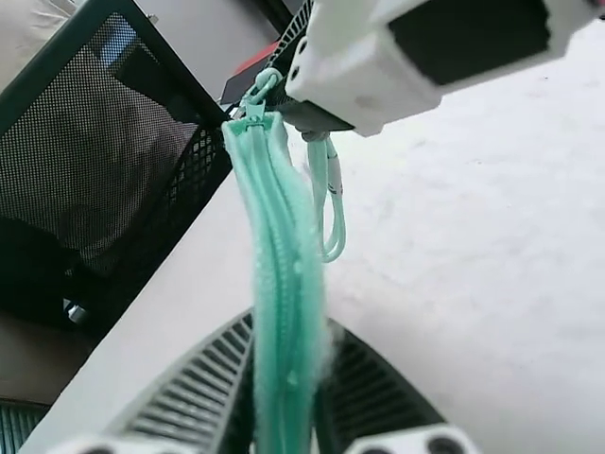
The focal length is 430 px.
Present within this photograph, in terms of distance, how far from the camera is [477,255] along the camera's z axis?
10.75 inches

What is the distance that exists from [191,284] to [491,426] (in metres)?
0.293

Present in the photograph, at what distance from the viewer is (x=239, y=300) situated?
373 millimetres

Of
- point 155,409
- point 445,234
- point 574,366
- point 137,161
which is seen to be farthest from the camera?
point 137,161

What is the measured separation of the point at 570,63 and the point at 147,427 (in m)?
0.350

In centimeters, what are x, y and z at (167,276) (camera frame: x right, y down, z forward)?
(-14.4, 5.2, 45.1)

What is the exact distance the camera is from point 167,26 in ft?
6.140

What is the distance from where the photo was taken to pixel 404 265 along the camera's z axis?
29.9 centimetres

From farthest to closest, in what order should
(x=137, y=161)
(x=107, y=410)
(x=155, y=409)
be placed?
(x=137, y=161) → (x=107, y=410) → (x=155, y=409)

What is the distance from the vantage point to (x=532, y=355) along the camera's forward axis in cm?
22.9

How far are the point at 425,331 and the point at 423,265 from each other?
0.046 m

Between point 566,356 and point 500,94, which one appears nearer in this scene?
point 566,356

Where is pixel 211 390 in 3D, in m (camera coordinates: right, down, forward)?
(-0.020, 0.035, 0.092)

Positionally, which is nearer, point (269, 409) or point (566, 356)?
point (269, 409)

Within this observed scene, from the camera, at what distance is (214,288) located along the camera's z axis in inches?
15.77

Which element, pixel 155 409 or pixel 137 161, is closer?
pixel 155 409

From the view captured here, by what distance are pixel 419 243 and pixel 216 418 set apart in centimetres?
23.9

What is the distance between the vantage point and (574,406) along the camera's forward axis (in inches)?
8.17

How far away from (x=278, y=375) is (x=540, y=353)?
0.610 feet

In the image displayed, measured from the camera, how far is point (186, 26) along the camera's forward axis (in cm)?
193.4

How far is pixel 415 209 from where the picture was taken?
1.041 ft

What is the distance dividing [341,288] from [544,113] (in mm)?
188

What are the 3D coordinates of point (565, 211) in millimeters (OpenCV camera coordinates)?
(157, -10, 257)
